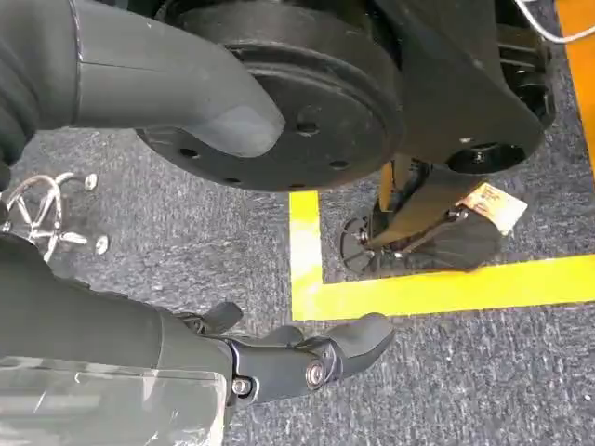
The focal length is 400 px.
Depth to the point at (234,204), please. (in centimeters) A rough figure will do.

86

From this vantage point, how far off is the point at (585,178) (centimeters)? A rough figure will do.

58

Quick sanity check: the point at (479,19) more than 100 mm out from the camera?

yep

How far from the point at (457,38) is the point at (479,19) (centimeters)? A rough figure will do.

3

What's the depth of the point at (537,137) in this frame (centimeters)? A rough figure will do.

25

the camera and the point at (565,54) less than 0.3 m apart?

nope

